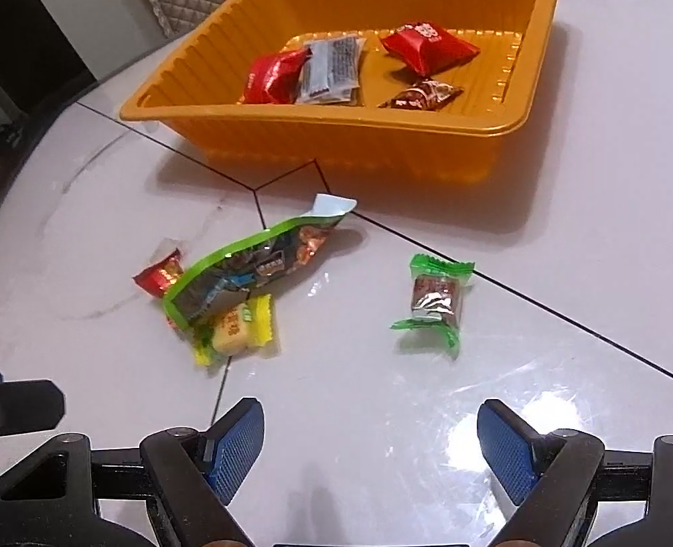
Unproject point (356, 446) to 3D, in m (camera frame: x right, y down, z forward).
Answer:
(0.008, 0.077, 0.214)

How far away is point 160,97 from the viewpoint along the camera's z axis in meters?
0.341

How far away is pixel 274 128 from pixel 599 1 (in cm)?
30.6

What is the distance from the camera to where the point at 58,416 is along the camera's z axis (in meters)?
0.167

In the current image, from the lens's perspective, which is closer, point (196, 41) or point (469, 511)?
point (469, 511)

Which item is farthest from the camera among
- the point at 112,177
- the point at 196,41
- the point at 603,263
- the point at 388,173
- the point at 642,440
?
the point at 112,177

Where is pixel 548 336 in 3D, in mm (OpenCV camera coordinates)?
(96, 28, 212)

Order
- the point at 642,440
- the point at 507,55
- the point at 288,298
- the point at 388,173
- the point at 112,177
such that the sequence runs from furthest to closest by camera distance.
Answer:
1. the point at 112,177
2. the point at 507,55
3. the point at 388,173
4. the point at 288,298
5. the point at 642,440

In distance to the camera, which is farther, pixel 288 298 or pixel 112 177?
pixel 112 177

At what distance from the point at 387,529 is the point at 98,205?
1.124 ft

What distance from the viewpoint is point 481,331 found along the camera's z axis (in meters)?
0.225

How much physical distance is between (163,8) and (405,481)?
1.140 meters

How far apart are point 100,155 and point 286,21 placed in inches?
8.58

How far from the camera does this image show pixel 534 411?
196 millimetres

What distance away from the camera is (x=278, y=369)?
24.9cm

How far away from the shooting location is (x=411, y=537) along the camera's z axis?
0.605 feet

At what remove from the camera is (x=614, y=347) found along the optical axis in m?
0.198

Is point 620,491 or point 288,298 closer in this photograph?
point 620,491

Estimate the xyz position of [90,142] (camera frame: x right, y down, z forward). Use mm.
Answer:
(-259, -138, 468)

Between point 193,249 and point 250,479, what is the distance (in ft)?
0.519

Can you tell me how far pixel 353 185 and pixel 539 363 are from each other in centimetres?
15.6

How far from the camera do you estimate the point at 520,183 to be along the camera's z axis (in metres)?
0.264

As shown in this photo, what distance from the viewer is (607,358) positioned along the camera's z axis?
0.645 ft
